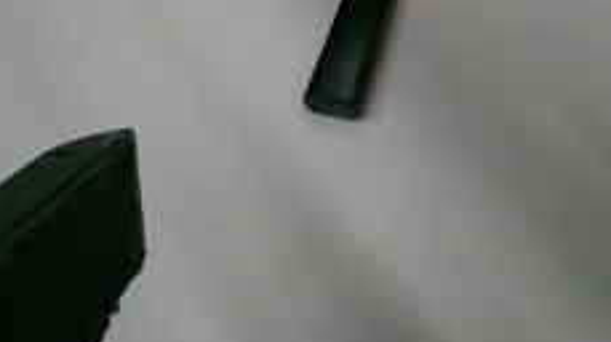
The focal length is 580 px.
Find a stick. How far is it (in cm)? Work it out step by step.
Position in the image: (353, 38)
Edges: (332, 29), (382, 46)
Apparent span = √((382 - 332)² + (46 - 29)²) = 53 px
Real span ≈ 1.7 cm
Distance from the camera = focal length × real span / apparent span = 580 × 1.7 / 53 = 18.6 cm
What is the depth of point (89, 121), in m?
0.187
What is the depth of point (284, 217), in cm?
16.2
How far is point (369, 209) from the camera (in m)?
0.161
